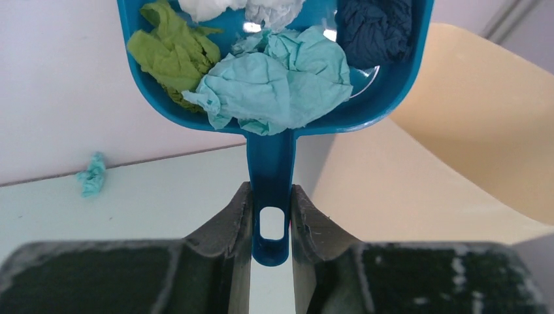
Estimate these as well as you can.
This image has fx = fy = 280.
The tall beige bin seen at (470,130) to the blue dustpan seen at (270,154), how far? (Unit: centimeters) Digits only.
36.3
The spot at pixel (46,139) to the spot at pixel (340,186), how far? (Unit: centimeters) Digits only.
39.2
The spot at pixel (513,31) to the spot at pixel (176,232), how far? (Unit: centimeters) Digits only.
60.8
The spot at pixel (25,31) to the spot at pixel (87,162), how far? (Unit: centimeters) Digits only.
21.8
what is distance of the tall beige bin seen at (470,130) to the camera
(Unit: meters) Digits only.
0.374
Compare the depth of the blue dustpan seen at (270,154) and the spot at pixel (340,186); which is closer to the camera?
blue dustpan seen at (270,154)
